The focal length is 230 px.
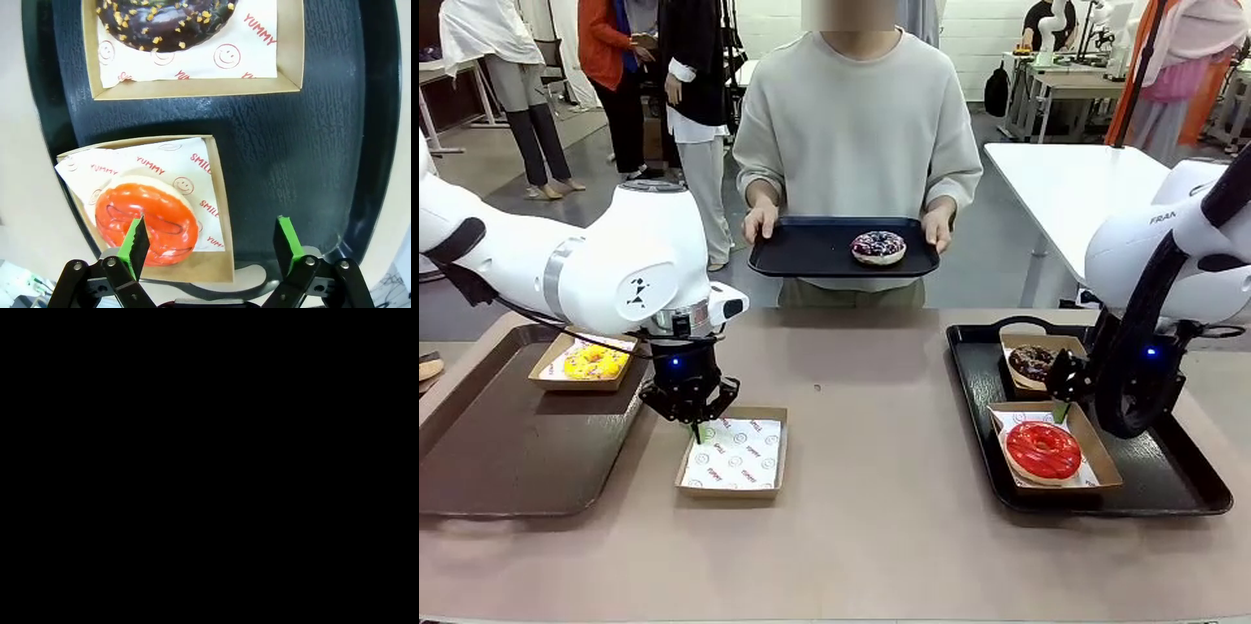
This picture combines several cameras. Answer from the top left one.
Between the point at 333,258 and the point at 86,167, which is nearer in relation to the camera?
the point at 86,167

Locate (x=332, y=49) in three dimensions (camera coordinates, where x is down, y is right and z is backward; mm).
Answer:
(-78, 88, -136)

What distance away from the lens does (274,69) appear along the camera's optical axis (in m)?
0.141

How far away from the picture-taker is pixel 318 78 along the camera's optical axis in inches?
5.80

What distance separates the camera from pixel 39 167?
0.219 metres

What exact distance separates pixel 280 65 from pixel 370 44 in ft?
0.252

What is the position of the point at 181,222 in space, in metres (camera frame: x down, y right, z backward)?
(0.045, -0.019, -0.160)

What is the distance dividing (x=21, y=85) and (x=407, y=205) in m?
0.432

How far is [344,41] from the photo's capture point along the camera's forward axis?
0.435ft

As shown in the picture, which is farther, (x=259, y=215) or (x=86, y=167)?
(x=259, y=215)

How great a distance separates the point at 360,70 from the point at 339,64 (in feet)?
0.064

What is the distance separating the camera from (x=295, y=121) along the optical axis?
162mm

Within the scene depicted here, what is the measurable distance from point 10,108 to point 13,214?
0.609 feet

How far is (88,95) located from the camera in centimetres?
17.3

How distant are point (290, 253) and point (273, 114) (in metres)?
0.100

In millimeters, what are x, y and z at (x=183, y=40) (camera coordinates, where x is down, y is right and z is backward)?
(-65, -14, -116)

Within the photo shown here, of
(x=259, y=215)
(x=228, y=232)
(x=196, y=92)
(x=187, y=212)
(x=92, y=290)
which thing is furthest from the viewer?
(x=259, y=215)

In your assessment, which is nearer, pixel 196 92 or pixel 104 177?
pixel 196 92

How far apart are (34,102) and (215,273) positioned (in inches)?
8.71

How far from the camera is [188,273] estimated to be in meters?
0.200

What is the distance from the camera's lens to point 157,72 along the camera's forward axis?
14.9 centimetres

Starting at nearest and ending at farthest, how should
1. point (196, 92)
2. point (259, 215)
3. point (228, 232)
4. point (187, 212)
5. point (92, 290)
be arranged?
point (92, 290) < point (196, 92) < point (187, 212) < point (228, 232) < point (259, 215)

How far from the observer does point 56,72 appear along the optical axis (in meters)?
0.164
